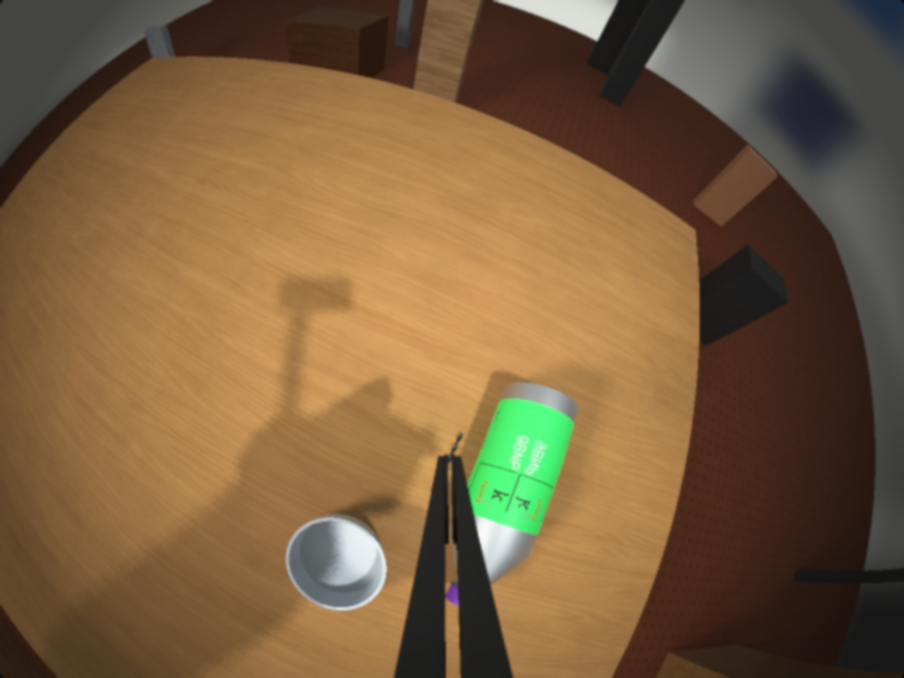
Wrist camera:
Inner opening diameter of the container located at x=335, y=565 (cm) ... 7
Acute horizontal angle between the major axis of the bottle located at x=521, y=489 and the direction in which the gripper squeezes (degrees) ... 67
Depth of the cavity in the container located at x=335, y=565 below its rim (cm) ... 3
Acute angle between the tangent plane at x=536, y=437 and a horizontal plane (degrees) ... 11
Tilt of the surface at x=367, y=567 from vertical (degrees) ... 90
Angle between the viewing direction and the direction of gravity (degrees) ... 23
